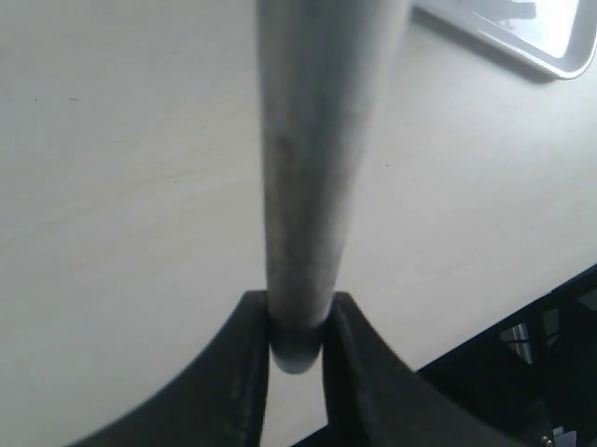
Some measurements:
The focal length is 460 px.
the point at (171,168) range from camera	264 millimetres
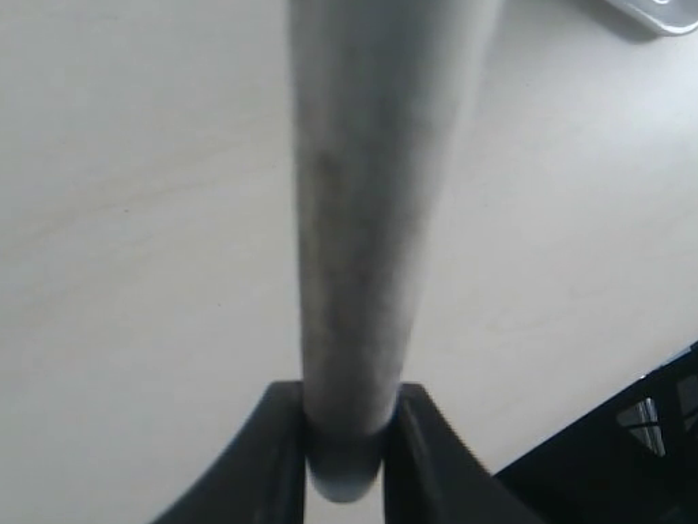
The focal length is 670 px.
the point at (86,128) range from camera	251 millimetres
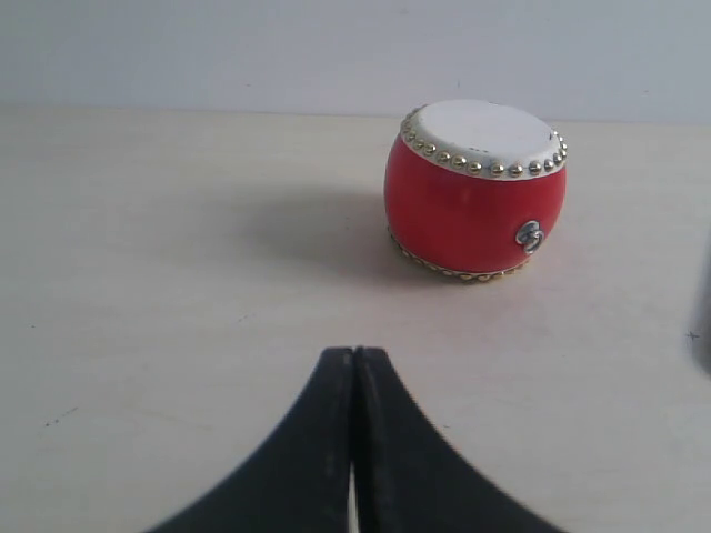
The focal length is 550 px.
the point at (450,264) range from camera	410 millimetres
